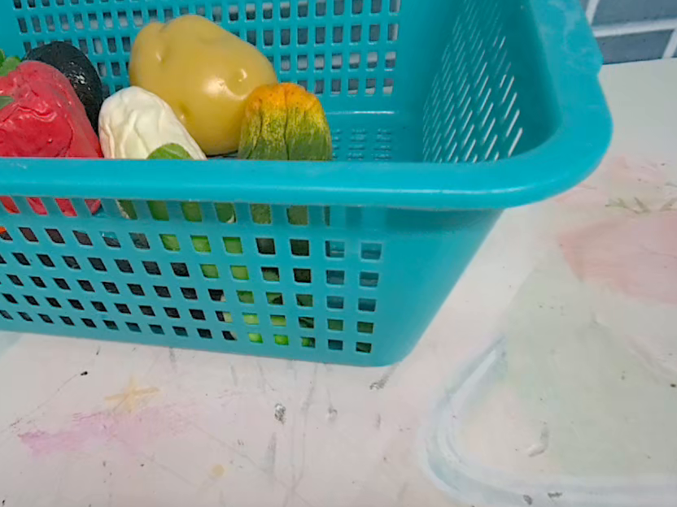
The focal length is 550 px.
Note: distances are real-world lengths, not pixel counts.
From pixel <561, 100> to pixel <10, 239> it is 17.9 cm.
The distance from the camera to pixel <281, 390> is 22.3 cm.
Measured point to point, pixel <261, 139> and pixel <15, 320> are 14.3 cm apart.
